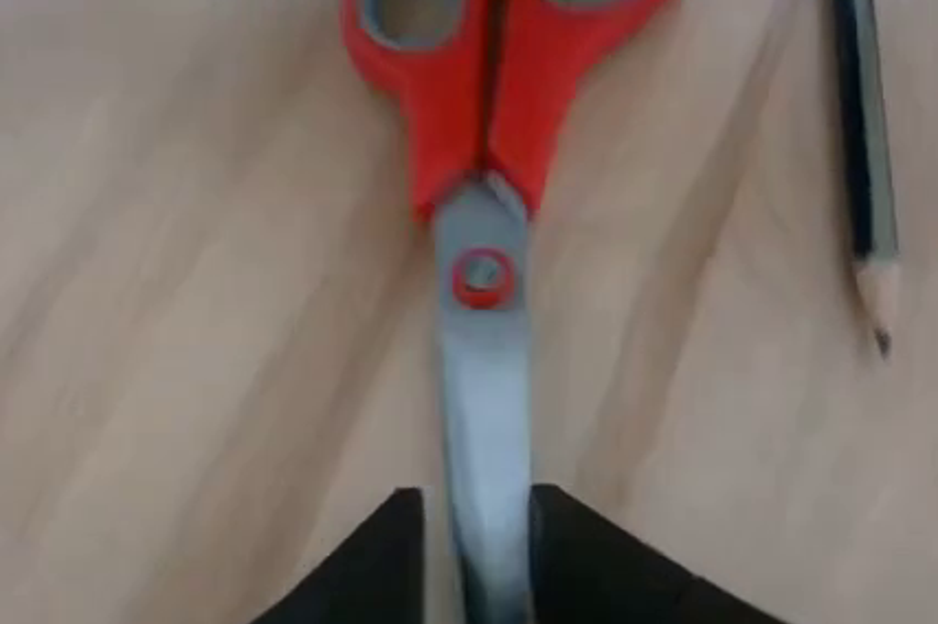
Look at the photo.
- If this photo were rotated 90 degrees counterclockwise, would the scissors near x=484, y=82 end up below or above the dark pencil near x=855, y=82?
= below
- Suppose the frame gets spun around a half turn. Would the scissors near x=484, y=82 then be to the right or left of the dark pencil near x=855, y=82?
= right
